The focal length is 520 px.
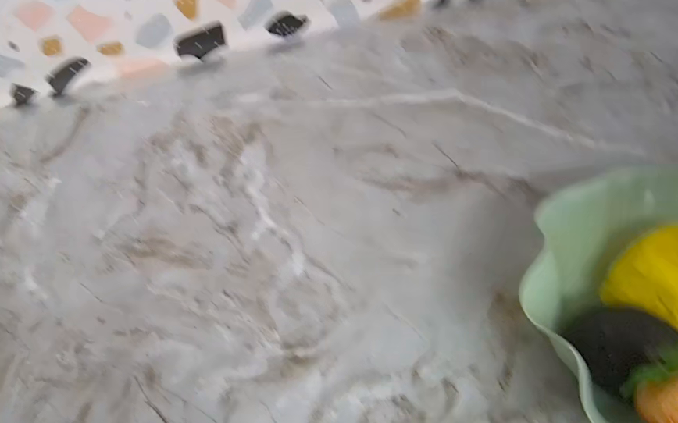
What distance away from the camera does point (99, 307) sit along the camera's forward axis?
0.365 metres

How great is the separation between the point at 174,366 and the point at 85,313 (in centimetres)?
8.1

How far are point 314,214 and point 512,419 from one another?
19.7 centimetres

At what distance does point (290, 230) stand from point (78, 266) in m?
0.178

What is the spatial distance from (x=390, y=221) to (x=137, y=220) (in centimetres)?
21.2

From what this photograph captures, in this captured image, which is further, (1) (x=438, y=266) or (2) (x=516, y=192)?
(2) (x=516, y=192)

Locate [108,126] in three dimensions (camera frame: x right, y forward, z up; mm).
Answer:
(-220, 476, 78)

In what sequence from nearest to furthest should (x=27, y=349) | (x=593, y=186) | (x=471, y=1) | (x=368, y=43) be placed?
(x=27, y=349) < (x=593, y=186) < (x=368, y=43) < (x=471, y=1)

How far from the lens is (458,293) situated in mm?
442

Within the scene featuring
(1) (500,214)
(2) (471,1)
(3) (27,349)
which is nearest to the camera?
(3) (27,349)

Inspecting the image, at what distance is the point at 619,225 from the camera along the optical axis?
1.492 ft

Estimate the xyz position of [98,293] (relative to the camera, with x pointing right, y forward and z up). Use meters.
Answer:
(-0.184, 0.372, -0.060)

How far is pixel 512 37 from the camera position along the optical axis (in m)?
0.650

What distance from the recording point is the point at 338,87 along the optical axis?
56.1 cm

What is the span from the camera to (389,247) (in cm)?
45.5

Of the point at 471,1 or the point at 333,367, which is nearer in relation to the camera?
the point at 333,367

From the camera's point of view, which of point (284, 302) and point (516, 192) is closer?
point (284, 302)

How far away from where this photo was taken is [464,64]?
2.005 feet

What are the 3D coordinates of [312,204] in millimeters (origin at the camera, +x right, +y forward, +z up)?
(-26, 467, 4)

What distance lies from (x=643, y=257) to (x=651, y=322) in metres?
0.043

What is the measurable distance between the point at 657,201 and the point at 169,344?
360mm

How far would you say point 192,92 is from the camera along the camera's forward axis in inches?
20.60

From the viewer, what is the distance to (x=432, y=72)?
0.597m
